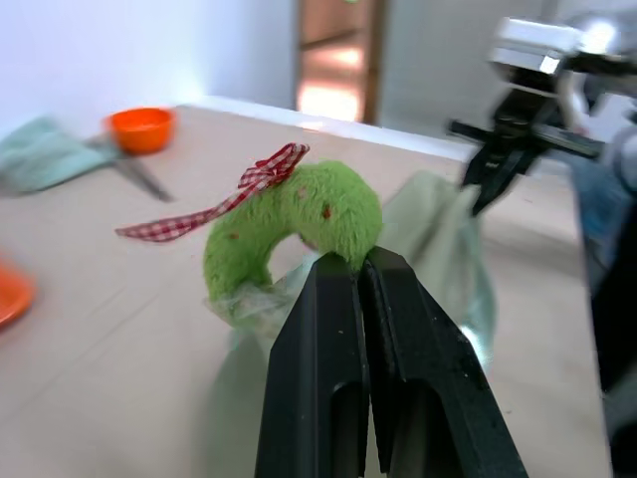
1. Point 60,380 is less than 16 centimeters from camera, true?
No
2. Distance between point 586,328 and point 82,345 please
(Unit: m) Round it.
0.46 meters
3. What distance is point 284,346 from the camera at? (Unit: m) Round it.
0.06 meters
